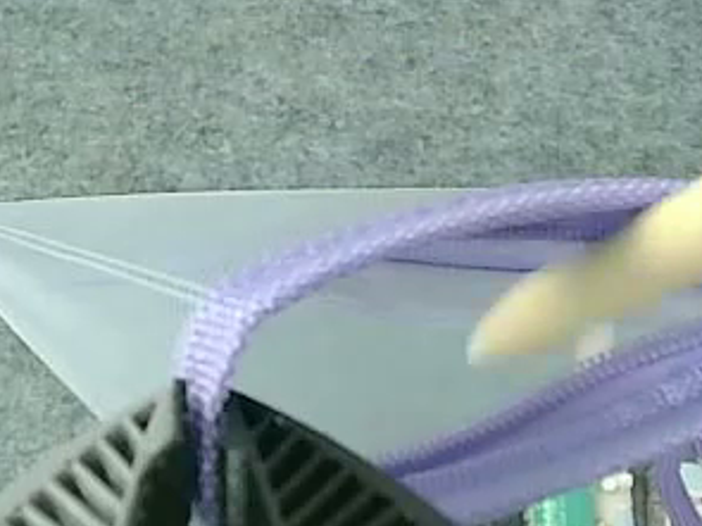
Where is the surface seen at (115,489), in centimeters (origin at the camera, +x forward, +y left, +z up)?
(10.9, 2.4, -2.3)

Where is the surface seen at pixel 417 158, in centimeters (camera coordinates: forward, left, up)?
(36.5, -2.2, 3.5)

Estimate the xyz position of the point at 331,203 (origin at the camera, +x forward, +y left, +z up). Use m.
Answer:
(0.352, 0.006, 0.020)

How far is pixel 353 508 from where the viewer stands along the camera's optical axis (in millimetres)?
106

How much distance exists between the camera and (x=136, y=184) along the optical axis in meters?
0.347

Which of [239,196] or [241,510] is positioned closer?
[241,510]

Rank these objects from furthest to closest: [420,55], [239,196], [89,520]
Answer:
1. [420,55]
2. [239,196]
3. [89,520]

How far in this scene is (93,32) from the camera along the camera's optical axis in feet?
1.220

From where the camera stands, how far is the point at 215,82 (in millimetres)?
368

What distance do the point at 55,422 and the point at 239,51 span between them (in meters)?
0.146

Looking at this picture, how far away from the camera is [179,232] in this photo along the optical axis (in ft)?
1.114

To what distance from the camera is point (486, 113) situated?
0.377 metres

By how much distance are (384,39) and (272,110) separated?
2.03 inches

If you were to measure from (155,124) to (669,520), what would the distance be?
20.1cm

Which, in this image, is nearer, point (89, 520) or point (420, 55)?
point (89, 520)

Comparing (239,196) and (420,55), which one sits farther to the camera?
(420,55)

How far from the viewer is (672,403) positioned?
0.167 meters

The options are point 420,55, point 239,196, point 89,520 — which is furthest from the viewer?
point 420,55

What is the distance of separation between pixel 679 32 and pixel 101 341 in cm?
23.8

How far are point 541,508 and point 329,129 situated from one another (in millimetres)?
142

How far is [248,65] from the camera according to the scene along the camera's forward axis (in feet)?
1.225

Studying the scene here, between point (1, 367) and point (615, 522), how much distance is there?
181 millimetres

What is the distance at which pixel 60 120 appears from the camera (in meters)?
0.354
